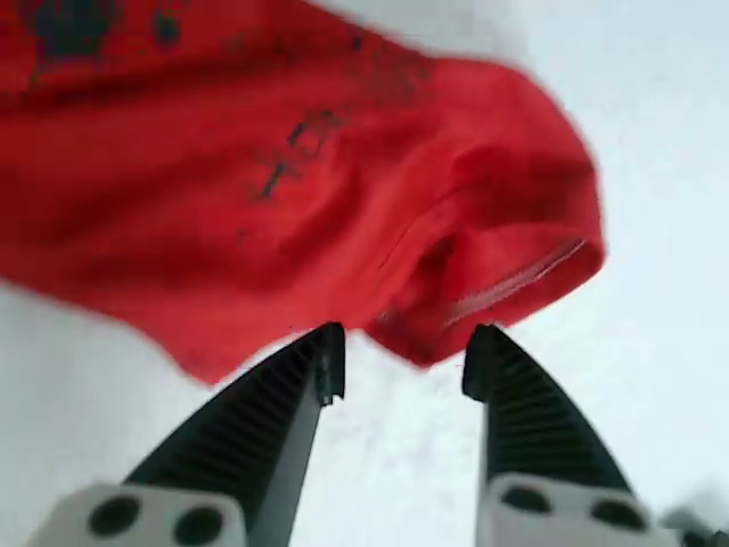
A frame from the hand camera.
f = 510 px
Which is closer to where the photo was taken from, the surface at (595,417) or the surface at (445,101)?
The surface at (445,101) is closer to the camera.

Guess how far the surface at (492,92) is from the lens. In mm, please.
The surface at (492,92) sits about 182 millimetres away.

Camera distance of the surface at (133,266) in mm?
179 millimetres from the camera.

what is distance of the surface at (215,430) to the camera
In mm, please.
Somewhere near 94 millimetres.

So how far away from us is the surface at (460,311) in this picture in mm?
The depth is 210 millimetres.

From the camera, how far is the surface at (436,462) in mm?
It's 245 millimetres away.

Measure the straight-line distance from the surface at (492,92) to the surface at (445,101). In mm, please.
approx 18 millimetres

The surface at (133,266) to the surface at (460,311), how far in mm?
124 millimetres

